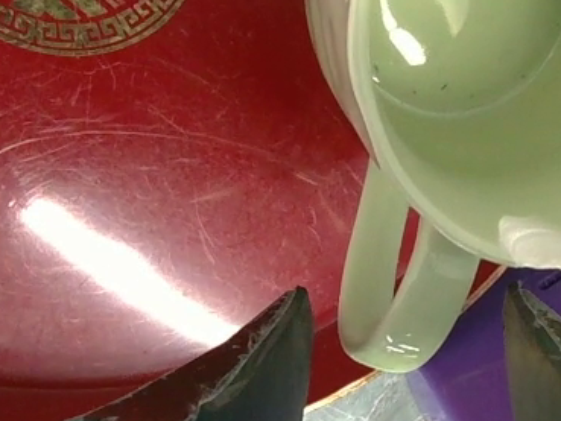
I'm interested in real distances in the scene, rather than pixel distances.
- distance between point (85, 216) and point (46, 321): 4 centimeters
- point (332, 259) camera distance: 21 centimeters
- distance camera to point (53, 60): 19 centimeters
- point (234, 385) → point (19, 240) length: 13 centimeters
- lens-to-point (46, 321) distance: 21 centimeters
